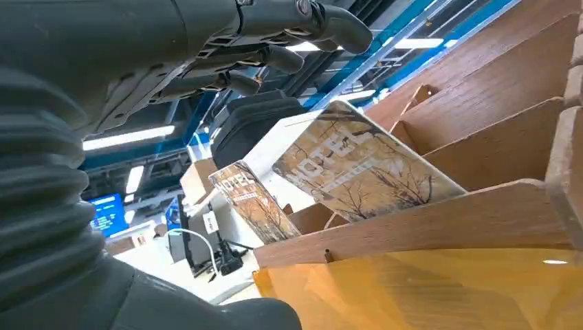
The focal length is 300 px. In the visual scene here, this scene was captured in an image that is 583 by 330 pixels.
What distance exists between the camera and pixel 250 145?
706 mm

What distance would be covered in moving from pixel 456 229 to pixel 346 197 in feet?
0.133

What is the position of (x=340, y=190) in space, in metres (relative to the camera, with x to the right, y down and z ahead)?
(0.016, 0.008, 0.114)

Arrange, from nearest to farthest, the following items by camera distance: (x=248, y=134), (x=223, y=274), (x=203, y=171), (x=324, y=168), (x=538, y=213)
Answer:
(x=538, y=213), (x=324, y=168), (x=223, y=274), (x=248, y=134), (x=203, y=171)

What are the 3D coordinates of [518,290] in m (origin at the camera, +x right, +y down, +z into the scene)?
(0.060, 0.033, 0.080)

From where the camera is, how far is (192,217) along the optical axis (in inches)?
49.86

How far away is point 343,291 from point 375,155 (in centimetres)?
8.4

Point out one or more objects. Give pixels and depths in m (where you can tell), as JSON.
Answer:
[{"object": "box", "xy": [481, 124]}, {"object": "cards", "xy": [358, 165], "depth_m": 0.098}]

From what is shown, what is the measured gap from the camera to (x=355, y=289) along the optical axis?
0.449 feet

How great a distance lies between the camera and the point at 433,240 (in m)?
0.097

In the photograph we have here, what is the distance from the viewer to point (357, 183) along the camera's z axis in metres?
0.106

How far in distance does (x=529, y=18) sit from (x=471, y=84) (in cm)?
5.3

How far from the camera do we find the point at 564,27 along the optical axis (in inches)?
5.13

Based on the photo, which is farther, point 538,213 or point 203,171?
point 203,171

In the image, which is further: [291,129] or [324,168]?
[291,129]

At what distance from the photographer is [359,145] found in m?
0.090

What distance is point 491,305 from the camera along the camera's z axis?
8.7 cm

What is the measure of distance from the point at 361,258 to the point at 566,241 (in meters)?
0.073
